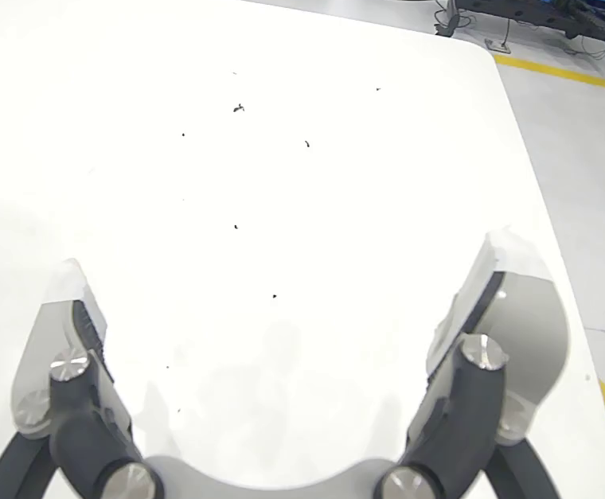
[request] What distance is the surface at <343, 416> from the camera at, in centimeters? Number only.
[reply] 20
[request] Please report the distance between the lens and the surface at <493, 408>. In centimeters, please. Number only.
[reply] 8
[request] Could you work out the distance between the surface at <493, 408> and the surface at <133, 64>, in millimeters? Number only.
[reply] 378
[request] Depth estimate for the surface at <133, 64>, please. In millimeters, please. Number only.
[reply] 330
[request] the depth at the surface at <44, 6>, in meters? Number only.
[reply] 0.37
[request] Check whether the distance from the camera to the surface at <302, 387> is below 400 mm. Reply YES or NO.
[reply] YES
